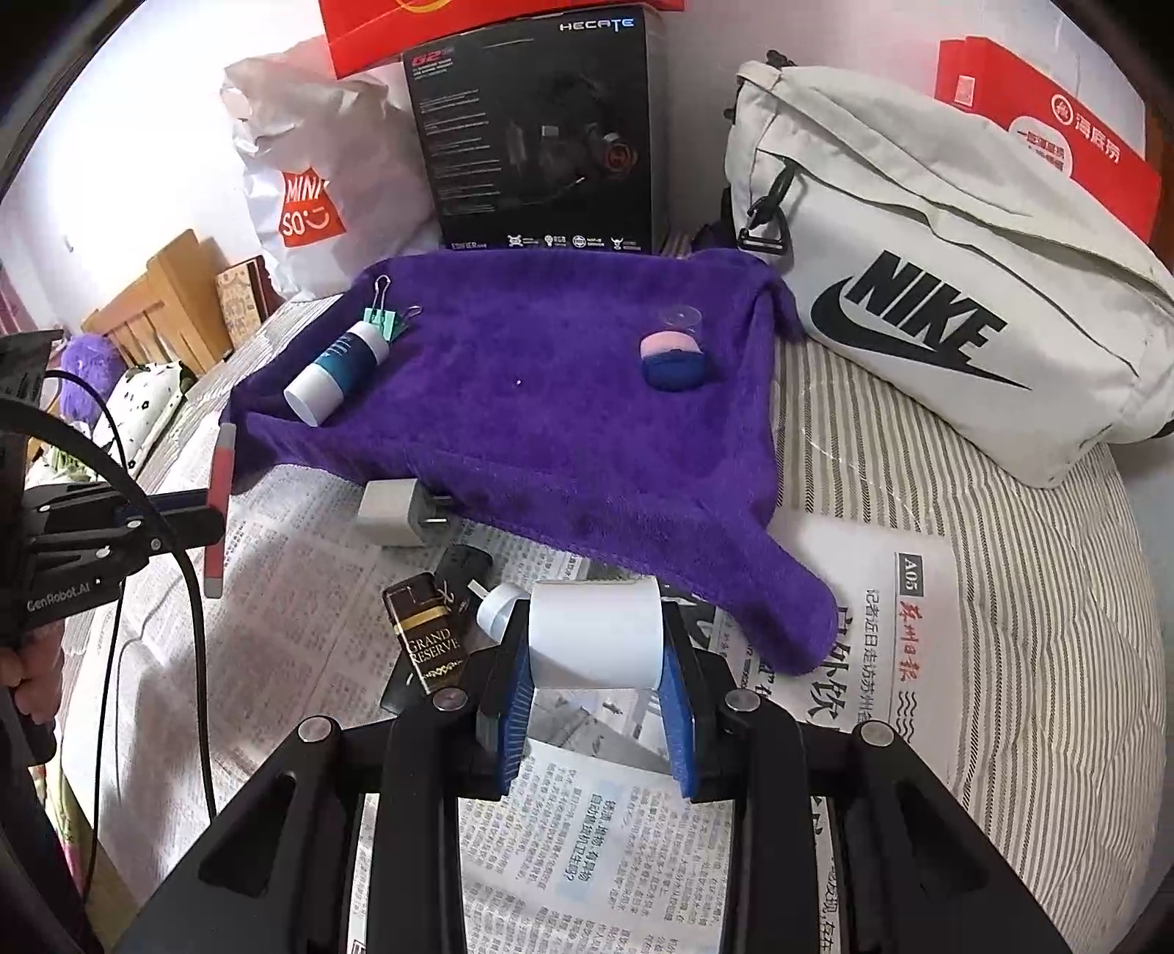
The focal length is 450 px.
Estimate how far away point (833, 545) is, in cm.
18.2
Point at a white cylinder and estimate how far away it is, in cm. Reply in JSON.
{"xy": [593, 634], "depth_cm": 10.5}
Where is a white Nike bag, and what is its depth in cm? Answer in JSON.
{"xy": [943, 260], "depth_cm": 16.3}
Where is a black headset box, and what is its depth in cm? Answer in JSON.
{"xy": [540, 117], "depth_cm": 26.1}
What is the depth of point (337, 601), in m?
0.190
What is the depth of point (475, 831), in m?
0.128
